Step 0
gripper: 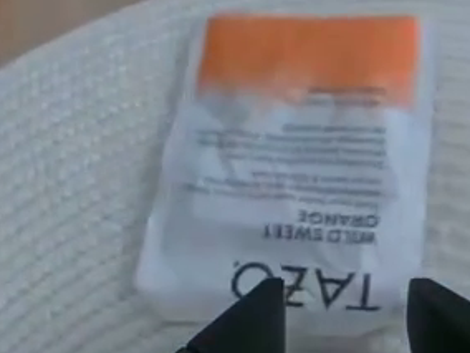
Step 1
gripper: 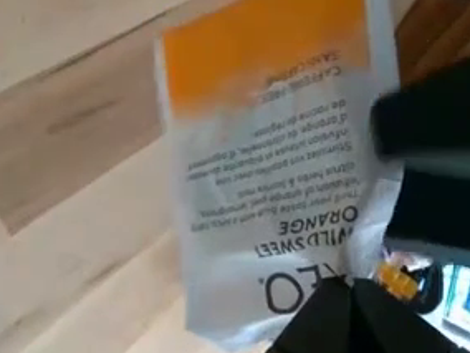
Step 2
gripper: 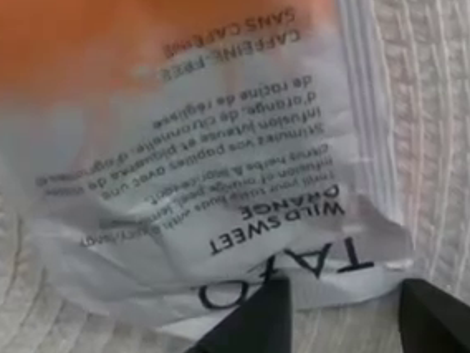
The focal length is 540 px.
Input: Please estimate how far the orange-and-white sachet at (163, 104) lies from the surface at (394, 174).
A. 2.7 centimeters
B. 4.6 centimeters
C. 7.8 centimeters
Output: B
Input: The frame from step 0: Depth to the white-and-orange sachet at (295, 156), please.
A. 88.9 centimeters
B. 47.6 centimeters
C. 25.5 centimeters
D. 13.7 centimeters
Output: D
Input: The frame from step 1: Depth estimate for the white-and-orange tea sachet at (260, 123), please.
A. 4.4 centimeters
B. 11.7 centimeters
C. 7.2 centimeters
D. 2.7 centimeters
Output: B
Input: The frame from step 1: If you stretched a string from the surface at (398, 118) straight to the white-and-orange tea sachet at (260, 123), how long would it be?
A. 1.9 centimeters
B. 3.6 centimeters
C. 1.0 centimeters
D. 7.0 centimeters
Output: B
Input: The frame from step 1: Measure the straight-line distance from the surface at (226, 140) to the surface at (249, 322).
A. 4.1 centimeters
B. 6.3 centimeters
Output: A
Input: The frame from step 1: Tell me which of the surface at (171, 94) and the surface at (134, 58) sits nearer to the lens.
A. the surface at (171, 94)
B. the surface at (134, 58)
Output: A
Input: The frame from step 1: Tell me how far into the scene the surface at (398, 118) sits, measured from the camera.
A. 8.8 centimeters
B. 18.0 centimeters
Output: A
